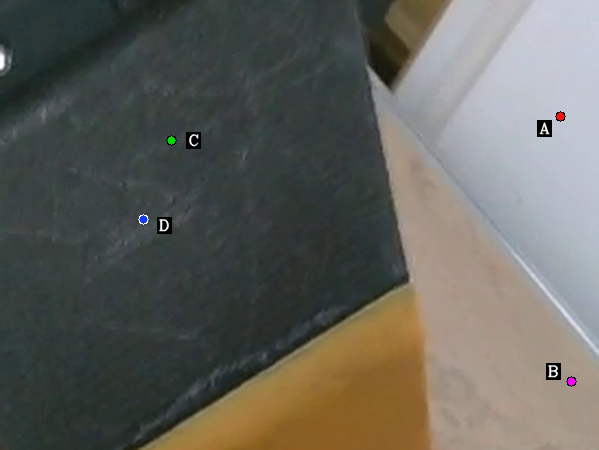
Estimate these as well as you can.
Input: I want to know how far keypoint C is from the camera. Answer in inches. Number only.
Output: 2.9
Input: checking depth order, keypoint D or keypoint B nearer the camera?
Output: keypoint D
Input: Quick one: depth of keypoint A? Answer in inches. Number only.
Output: 28.2
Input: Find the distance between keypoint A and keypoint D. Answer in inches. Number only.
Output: 27.1
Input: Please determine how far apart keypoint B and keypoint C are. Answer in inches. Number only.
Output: 22.1
